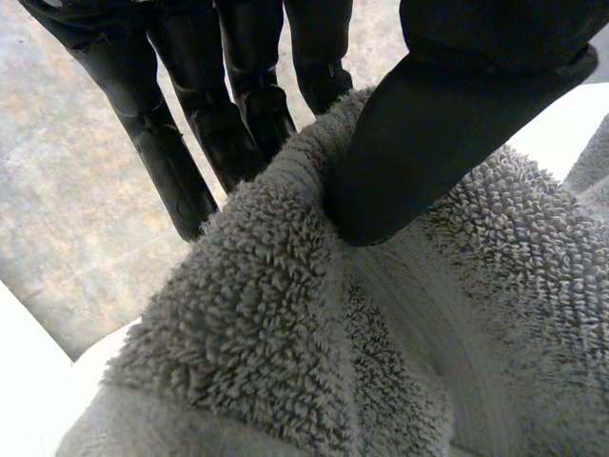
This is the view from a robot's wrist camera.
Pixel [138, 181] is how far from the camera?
around 65.9 cm
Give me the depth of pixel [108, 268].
around 67.6 cm
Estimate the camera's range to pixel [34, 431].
around 49.4 cm
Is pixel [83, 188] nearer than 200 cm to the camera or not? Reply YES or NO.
YES
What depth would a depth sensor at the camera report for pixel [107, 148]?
around 62.9 cm
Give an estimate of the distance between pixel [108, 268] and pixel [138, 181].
around 17.0 cm
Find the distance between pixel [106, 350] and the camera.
around 65.0 cm
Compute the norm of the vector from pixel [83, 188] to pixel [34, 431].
around 36.7 cm
